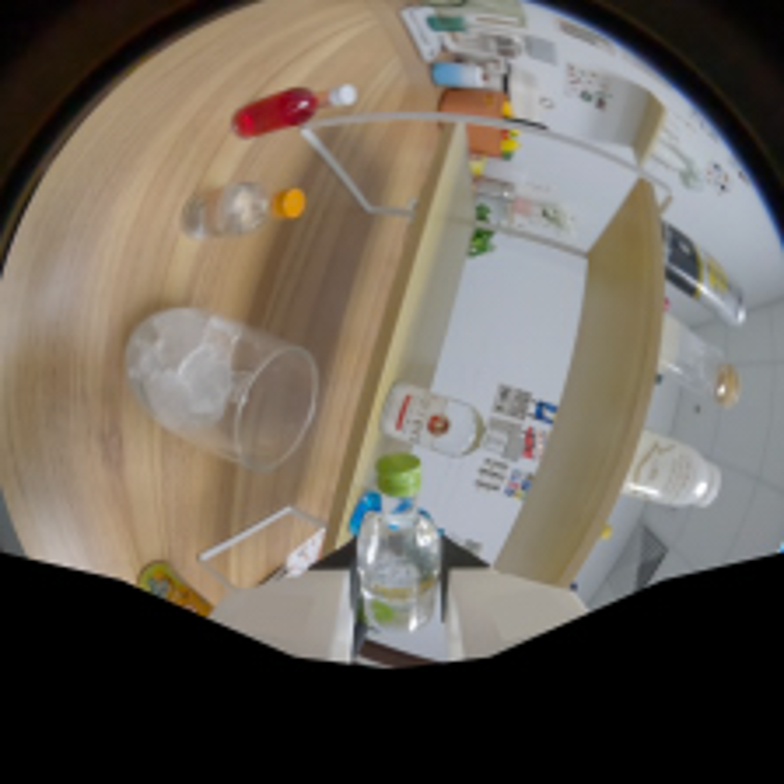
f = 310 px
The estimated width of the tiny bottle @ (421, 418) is 3 centimeters.
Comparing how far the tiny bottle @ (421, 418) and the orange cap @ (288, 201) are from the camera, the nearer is the orange cap.
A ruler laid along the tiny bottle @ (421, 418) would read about 6 centimeters.
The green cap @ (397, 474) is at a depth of 10 centimeters.
